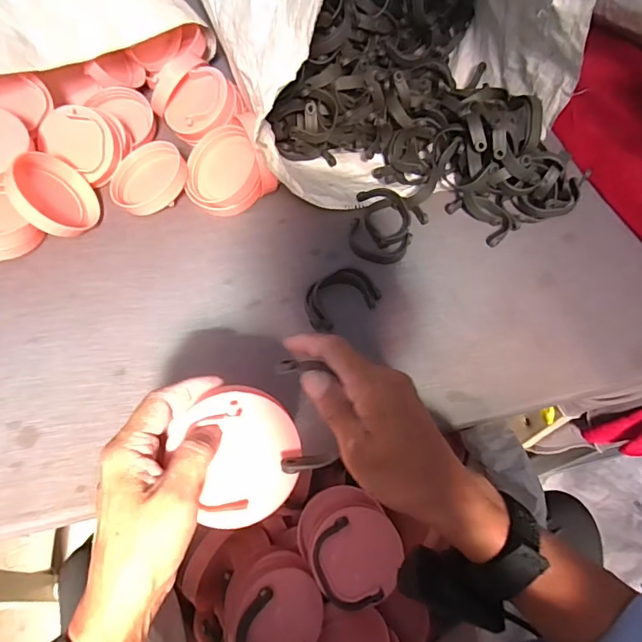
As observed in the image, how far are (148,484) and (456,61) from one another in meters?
0.747

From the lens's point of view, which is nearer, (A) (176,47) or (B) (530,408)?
(B) (530,408)

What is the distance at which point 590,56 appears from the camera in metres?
0.877

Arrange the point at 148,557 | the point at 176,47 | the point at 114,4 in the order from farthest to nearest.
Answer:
1. the point at 176,47
2. the point at 114,4
3. the point at 148,557

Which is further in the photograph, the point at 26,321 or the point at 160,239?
the point at 160,239

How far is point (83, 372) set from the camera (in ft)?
1.484

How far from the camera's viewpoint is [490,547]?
26.8 cm

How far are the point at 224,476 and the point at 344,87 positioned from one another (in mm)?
515

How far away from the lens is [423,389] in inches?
18.16

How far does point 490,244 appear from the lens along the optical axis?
567 millimetres

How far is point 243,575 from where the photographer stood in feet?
1.496

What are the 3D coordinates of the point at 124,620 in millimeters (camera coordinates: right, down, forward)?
(-107, 163, 248)

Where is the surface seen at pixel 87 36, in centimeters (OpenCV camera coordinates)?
(-29.7, -36.1, 57.8)

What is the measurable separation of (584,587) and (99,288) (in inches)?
19.93

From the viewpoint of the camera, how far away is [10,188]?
1.558 ft

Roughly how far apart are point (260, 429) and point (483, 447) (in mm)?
309

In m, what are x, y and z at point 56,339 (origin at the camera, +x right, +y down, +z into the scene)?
(-0.276, 0.019, 0.475)

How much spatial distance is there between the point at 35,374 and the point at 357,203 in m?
0.410

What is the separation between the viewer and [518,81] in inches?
24.26

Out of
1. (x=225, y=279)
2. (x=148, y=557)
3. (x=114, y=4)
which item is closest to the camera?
(x=148, y=557)

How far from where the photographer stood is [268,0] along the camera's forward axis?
45.1cm

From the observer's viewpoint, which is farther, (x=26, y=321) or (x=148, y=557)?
(x=26, y=321)

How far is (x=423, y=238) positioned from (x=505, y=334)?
0.152 m
